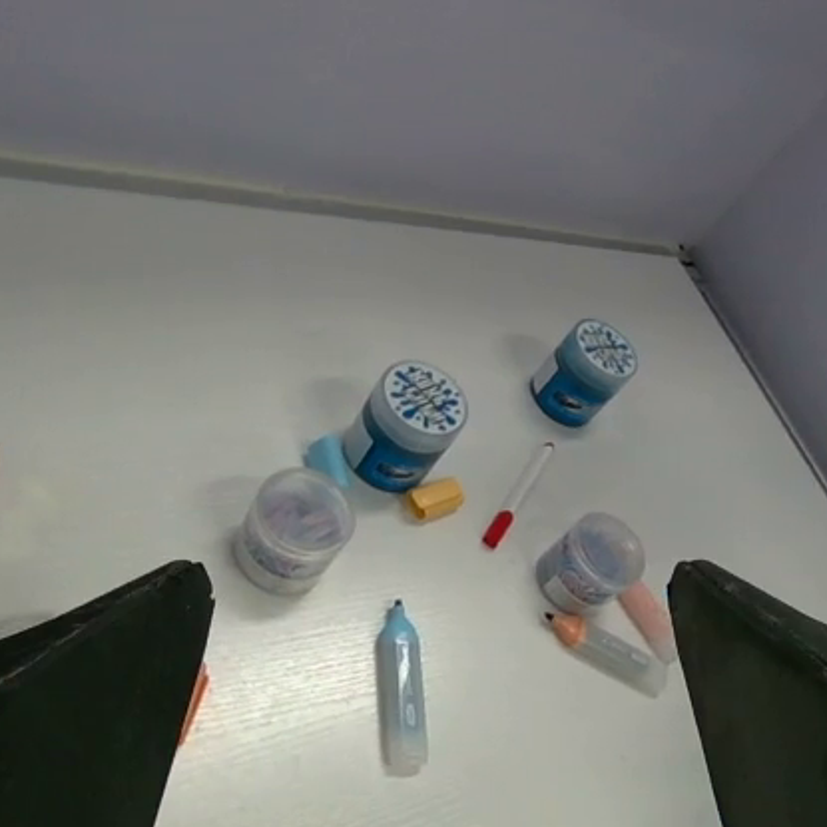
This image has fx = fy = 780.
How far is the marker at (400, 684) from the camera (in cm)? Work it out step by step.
Real size ~ 10.1 cm
Opposite edges: (394, 605), (407, 773)
Size in the image = sqrt((407 - 394)**2 + (773 - 605)**2) = 169 px
Distance = focal length * real size / size in the image = 780 * 10.1 / 169 = 46.6 cm
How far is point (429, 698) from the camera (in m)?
0.476
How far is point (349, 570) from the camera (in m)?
0.498
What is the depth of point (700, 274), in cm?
101.8
